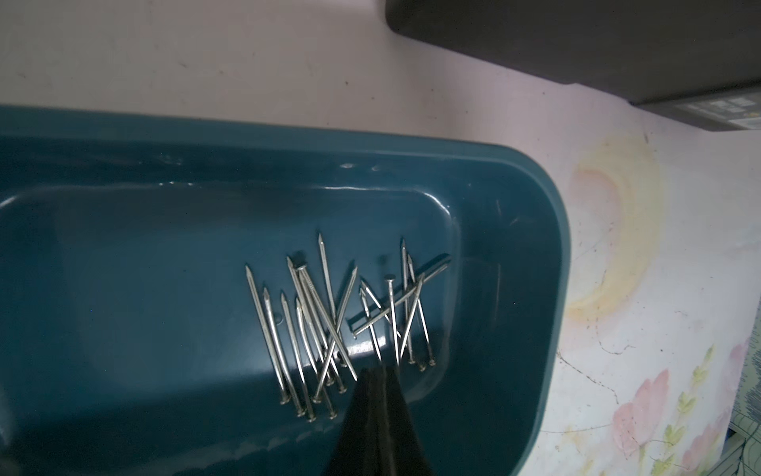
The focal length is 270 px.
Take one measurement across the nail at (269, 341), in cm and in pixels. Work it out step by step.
True span: about 7.3 cm
Edges: (250, 268), (285, 403)
Apparent span = sqrt((285 - 250)^2 + (403 - 268)^2) = 139 px
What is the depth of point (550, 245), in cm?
11.3
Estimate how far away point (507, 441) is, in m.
0.138
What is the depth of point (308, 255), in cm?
13.5
